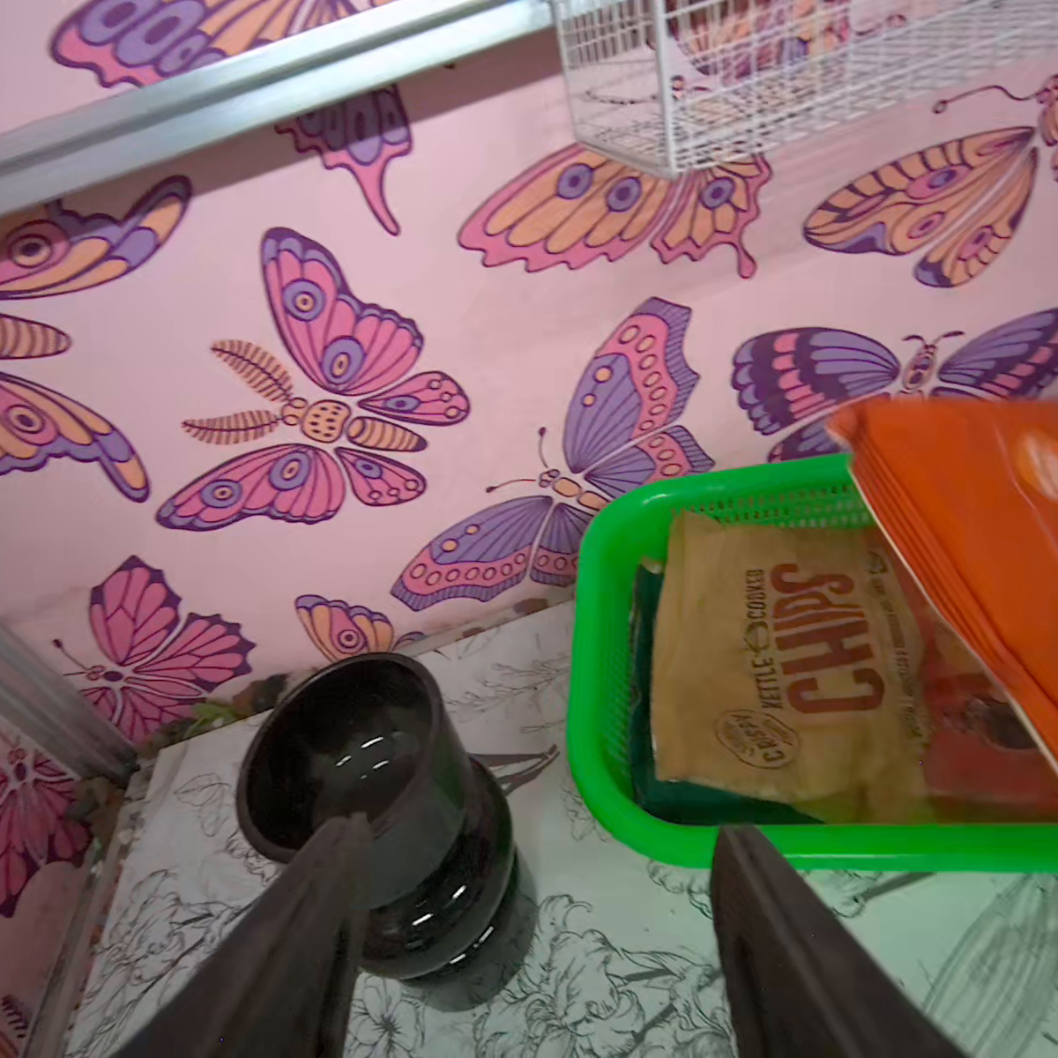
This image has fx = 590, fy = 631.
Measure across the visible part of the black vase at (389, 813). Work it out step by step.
Physical size ≈ 13.8 cm
Edges: (285, 698), (490, 924)
Size in the image = sqrt((490 - 285)^2 + (924 - 698)^2) = 305 px
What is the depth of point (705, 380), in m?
0.49
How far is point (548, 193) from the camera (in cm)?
39.6
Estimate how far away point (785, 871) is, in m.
0.08
